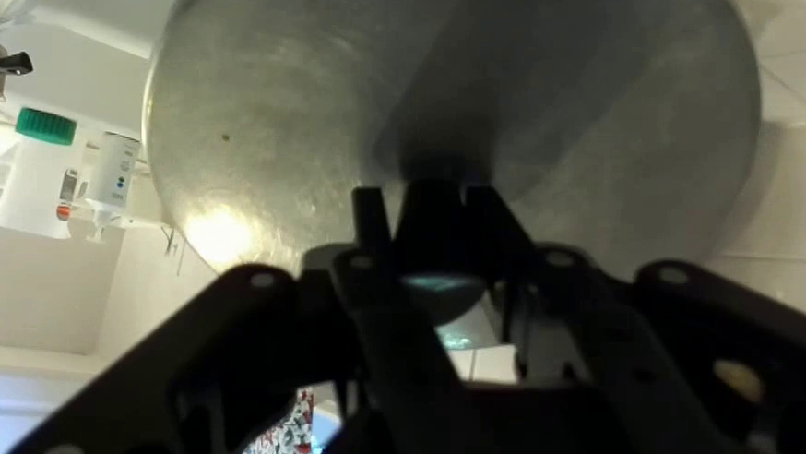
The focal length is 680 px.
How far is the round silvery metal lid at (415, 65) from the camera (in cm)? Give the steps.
Physical span: about 14.0 cm
Edges: (154, 61), (756, 71)
Span in the image = sqrt((756 - 154)^2 + (71 - 61)^2) = 602 px
Distance from the camera = focal length * physical span / span in the image = 680 * 14.0 / 602 = 15.8 cm
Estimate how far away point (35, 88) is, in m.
1.04
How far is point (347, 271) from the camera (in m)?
0.12
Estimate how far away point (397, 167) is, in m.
0.18
